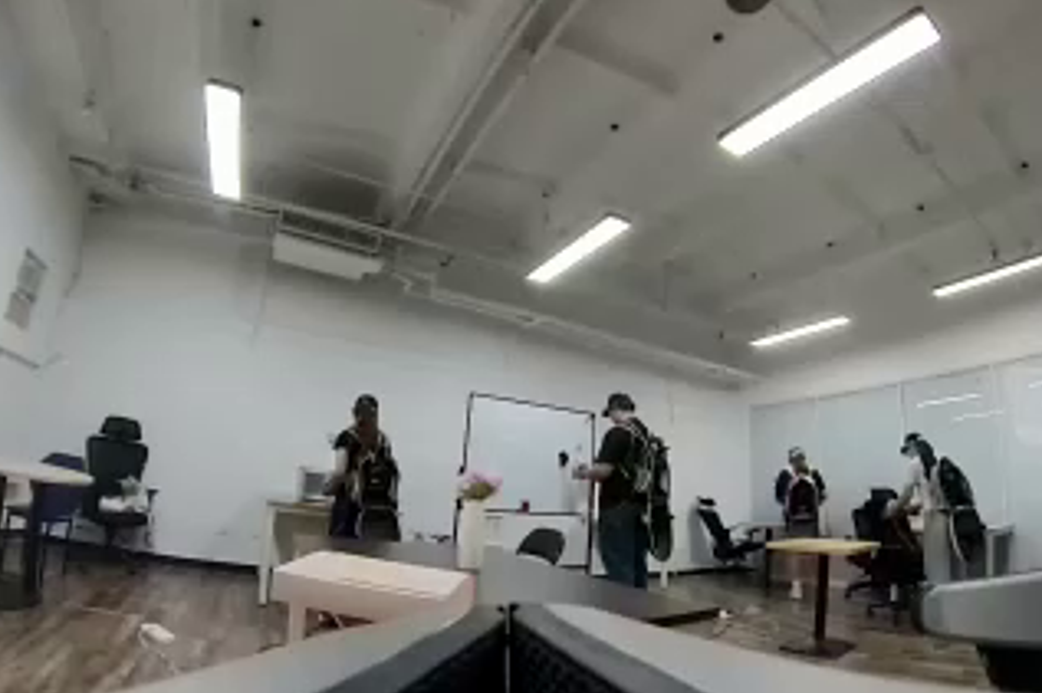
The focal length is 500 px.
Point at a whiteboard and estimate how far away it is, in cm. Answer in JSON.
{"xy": [521, 441], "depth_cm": 399.2}
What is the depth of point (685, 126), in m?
3.514
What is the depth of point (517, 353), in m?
5.594
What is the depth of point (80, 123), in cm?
285.3
